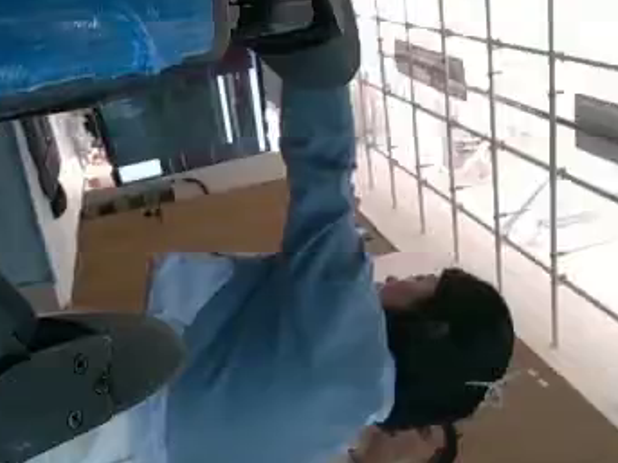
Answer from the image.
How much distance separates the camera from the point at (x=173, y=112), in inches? ~53in
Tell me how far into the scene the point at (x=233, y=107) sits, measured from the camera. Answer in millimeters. ~1337mm
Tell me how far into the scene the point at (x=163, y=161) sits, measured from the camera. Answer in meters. ~1.37m
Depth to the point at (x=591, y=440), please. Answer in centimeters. ~246cm
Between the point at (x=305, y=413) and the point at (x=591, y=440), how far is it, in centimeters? ~193cm
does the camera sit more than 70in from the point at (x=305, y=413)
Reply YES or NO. NO
